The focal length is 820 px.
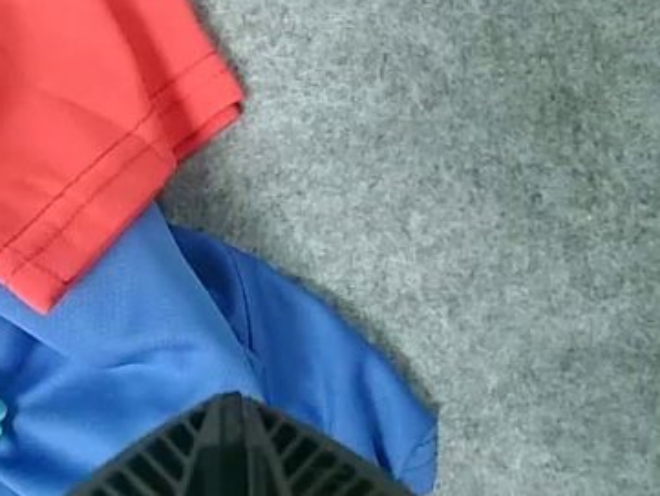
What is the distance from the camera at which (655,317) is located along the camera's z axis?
265mm

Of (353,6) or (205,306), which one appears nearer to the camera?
(205,306)

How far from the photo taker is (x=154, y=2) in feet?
0.86

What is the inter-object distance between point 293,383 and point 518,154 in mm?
102

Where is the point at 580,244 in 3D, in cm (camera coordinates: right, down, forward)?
(7.9, -0.1, 26.6)

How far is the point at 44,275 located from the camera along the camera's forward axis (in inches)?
7.73

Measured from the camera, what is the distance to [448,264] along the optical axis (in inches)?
10.59

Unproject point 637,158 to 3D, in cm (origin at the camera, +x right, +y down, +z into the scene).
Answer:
(9.6, -2.8, 26.5)

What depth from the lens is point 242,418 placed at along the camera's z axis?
12.0cm

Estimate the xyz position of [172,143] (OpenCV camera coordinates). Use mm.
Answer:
(-52, -34, 271)

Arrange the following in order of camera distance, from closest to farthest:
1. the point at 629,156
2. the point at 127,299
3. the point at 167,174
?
the point at 127,299
the point at 167,174
the point at 629,156

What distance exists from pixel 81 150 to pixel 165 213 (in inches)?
2.16

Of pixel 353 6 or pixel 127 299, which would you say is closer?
pixel 127 299

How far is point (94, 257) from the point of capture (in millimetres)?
210

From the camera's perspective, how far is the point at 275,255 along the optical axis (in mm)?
273

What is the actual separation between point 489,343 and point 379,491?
0.17 m

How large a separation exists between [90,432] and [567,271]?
159 mm

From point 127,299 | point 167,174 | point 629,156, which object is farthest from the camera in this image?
point 629,156

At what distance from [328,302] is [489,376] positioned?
0.187 ft

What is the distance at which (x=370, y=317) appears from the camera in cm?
27.1

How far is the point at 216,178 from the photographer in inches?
10.87

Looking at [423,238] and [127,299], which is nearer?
[127,299]

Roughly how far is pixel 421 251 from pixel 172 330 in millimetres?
90
